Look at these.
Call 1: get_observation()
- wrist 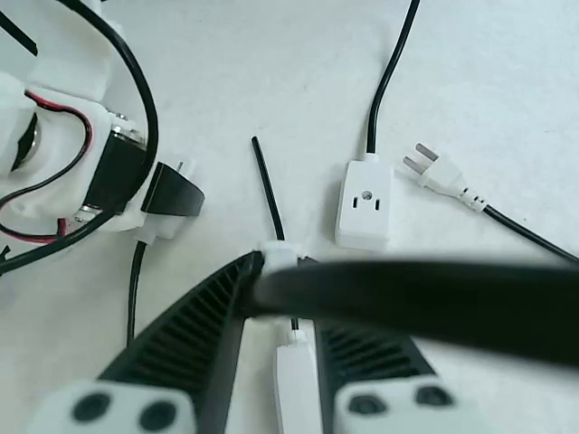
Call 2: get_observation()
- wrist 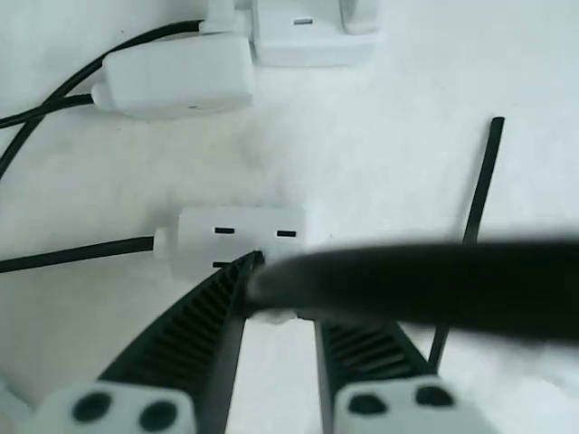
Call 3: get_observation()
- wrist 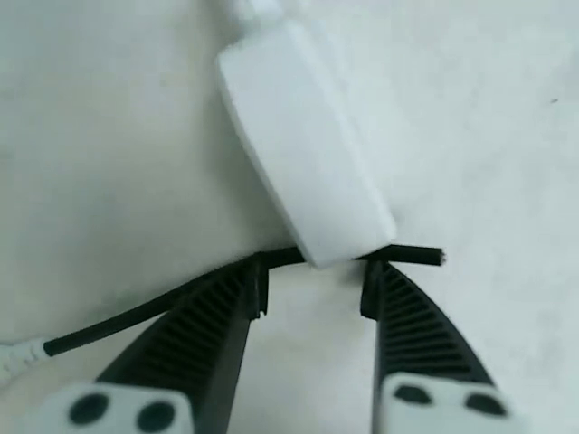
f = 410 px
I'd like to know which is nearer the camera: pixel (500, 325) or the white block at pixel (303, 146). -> the white block at pixel (303, 146)
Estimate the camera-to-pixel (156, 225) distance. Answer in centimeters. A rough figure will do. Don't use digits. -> thirteen centimetres
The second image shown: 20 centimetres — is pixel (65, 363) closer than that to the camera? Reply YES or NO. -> YES
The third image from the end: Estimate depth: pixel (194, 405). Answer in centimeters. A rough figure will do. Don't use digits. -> eight centimetres
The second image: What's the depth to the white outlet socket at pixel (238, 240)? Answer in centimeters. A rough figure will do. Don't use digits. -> fifteen centimetres
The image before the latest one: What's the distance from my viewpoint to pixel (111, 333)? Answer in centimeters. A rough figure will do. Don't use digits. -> sixteen centimetres
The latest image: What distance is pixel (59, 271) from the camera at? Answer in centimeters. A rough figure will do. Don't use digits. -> fourteen centimetres
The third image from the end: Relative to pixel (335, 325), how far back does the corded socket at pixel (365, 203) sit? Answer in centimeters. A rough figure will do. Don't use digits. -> twelve centimetres
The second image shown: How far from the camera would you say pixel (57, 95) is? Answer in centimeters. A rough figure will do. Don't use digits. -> sixteen centimetres
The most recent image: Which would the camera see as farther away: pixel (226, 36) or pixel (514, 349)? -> pixel (514, 349)
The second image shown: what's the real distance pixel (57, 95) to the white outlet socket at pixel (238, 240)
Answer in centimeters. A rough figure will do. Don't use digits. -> nine centimetres
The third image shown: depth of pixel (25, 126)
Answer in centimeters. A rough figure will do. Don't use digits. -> twelve centimetres
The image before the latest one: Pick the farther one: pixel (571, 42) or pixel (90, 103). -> pixel (571, 42)
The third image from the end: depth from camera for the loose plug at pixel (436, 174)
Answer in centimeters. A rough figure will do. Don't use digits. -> twenty-two centimetres
